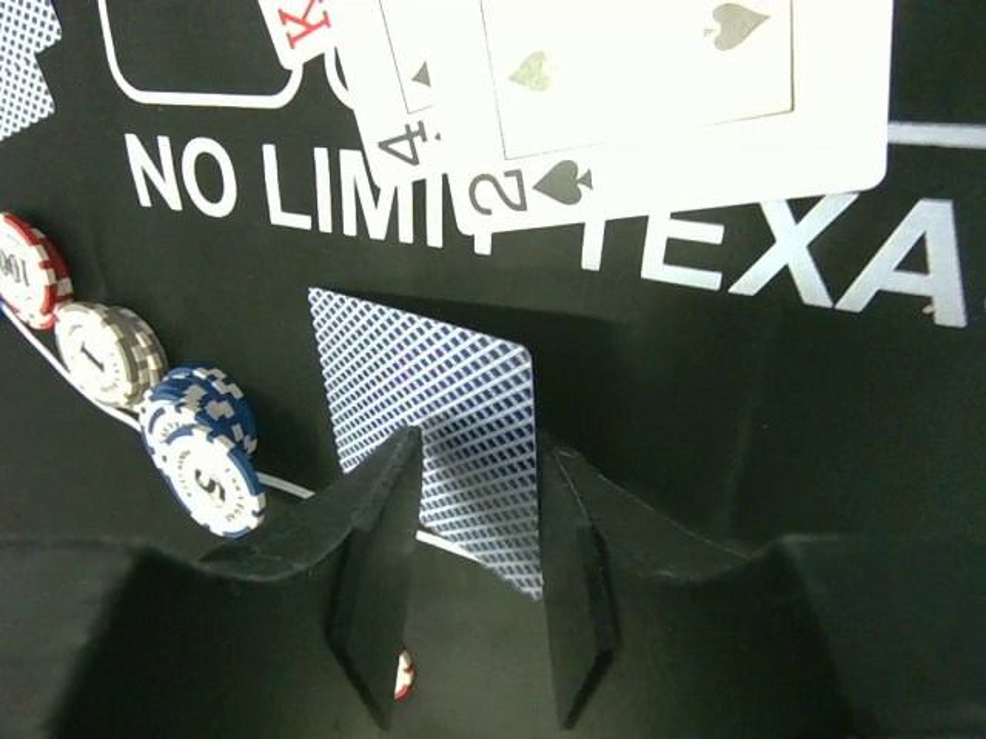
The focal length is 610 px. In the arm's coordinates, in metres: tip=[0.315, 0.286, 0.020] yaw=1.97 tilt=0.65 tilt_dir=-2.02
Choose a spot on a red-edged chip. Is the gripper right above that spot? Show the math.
Red-edged chip: at (36, 284)
Spot straight below the gripper: (490, 430)
Error right in the image ≈ -0.184 m
Error up in the image ≈ 0.017 m
Image right, in the arm's axes = (cos(yaw), sin(yaw)) = (cos(1.97), sin(1.97)) = (-0.389, 0.921)
Image up, in the arm's axes = (-sin(yaw), cos(yaw)) = (-0.921, -0.389)
Move = error right × image right + error up × image up = -0.184 × (-0.389, 0.921) + 0.017 × (-0.921, -0.389) = (0.056, -0.176) m
New position = tip + move = (0.315, 0.286) + (0.056, -0.176) = (0.371, 0.110) m
Distance to move = √(0.056² + (-0.176)²) = 0.185 m
Lined up (within 0.02 m)? 0.185 ≥ 0.02, so no
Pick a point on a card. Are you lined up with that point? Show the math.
Card: at (299, 23)
Spot straight below the gripper: (490, 430)
Error right in the image ≈ -0.055 m
Error up in the image ≈ 0.095 m
Image right, in the arm's axes = (cos(yaw), sin(yaw)) = (cos(1.97), sin(1.97)) = (-0.389, 0.921)
Image up, in the arm's axes = (-sin(yaw), cos(yaw)) = (-0.921, -0.389)
Move = error right × image right + error up × image up = -0.055 × (-0.389, 0.921) + 0.095 × (-0.921, -0.389) = (-0.066, -0.088) m
New position = tip + move = (0.315, 0.286) + (-0.066, -0.088) = (0.249, 0.198) m
Distance to move = √((-0.066)² + (-0.088)²) = 0.110 m
Lined up (within 0.02 m)? 0.110 ≥ 0.02, so no
